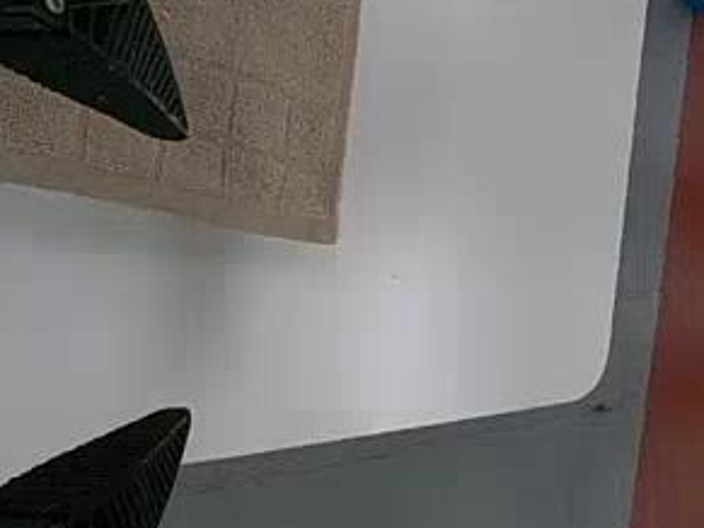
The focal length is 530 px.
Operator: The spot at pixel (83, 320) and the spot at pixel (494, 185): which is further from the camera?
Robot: spot at pixel (494, 185)
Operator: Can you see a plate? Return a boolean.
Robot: false
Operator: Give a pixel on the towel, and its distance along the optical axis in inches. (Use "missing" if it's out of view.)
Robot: (264, 117), 10.4 inches
